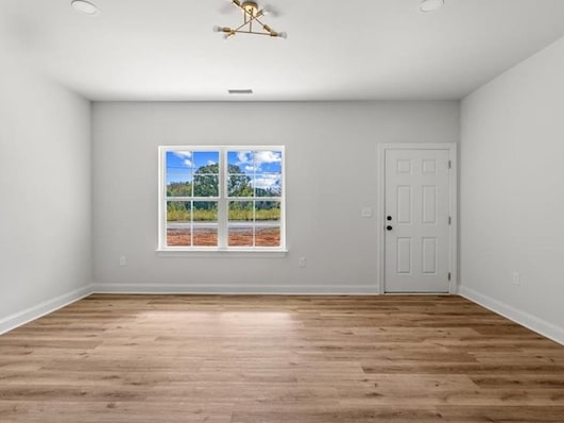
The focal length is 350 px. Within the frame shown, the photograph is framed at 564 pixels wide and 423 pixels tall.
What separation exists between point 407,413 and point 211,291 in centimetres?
336

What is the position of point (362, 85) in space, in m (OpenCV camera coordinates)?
(0.97, -1.52, 4.34)

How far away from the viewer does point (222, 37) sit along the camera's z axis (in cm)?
311

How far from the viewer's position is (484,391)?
229cm

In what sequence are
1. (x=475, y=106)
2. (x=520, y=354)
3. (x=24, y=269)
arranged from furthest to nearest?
(x=475, y=106) → (x=24, y=269) → (x=520, y=354)

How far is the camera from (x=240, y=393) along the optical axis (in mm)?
2226

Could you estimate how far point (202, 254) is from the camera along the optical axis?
4.94m

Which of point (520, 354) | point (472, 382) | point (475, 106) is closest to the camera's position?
point (472, 382)

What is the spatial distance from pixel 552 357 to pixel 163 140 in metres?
4.87

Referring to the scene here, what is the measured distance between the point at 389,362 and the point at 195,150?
373 cm

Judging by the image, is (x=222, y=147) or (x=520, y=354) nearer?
(x=520, y=354)

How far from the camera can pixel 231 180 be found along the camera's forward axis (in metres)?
5.09

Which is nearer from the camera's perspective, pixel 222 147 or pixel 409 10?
pixel 409 10

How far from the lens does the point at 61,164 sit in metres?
4.27

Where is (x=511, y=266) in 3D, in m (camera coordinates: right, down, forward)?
(2.48, 0.59, 3.89)

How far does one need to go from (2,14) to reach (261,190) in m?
3.27

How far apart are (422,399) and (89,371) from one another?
7.50 feet

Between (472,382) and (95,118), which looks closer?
(472,382)

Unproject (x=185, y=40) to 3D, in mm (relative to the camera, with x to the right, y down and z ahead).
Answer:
(-860, -1512, 3140)

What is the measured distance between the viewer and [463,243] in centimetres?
489

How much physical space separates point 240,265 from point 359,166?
7.10 feet

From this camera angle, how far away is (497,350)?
2985 millimetres

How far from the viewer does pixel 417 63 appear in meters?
3.69
